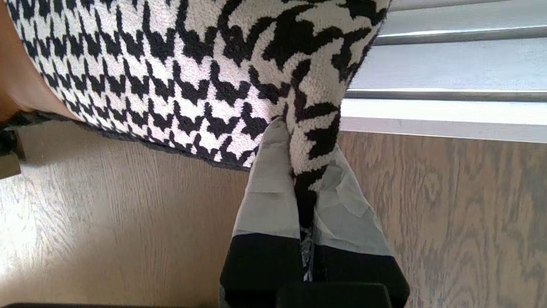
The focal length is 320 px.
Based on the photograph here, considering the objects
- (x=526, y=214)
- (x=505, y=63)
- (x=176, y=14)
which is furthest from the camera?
(x=526, y=214)

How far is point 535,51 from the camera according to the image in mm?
210

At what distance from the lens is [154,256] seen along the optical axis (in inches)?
21.14

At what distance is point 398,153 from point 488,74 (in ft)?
0.402

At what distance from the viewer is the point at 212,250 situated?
1.570 ft

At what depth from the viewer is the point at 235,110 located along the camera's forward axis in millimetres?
142

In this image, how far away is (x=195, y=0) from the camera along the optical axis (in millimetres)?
119

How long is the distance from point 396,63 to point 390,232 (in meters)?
0.198

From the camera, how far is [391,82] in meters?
0.252

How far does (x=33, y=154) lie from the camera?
605 mm

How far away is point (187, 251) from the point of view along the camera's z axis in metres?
0.501

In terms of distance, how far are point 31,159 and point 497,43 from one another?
0.759 m

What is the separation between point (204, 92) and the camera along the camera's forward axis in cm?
14.4

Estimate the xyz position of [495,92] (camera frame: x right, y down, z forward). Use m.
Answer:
(0.160, -0.045, 0.226)

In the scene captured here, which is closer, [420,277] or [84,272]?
[420,277]

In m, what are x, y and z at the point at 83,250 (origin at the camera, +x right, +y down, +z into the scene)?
(-0.384, 0.195, 0.622)

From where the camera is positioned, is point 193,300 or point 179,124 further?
point 193,300

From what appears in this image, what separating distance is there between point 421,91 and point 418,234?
175mm

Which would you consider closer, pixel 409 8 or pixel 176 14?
pixel 176 14

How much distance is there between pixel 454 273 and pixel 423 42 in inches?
9.91

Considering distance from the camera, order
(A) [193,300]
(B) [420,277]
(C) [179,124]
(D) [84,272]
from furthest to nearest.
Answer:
(D) [84,272] → (A) [193,300] → (B) [420,277] → (C) [179,124]

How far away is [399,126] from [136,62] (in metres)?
0.204

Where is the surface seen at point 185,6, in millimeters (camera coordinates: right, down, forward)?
(-35, -59, 123)
